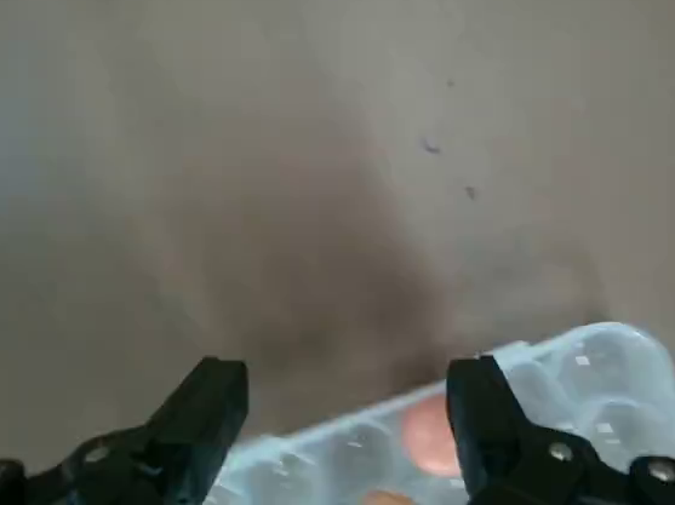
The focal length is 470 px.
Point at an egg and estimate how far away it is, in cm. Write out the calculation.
Pixel: (427, 432)
Edge pixels: (420, 402), (435, 474)
Apparent size = √((435 − 420)² + (474 − 402)²) = 74 px
Actual size ≈ 3.7 cm
Depth = focal length × actual size ÷ apparent size = 470 × 3.7 ÷ 74 = 23.5 cm
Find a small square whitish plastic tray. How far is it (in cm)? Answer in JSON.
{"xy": [601, 383], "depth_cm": 26.9}
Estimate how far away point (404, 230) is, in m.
0.27
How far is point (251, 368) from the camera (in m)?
0.28
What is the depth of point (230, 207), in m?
0.27
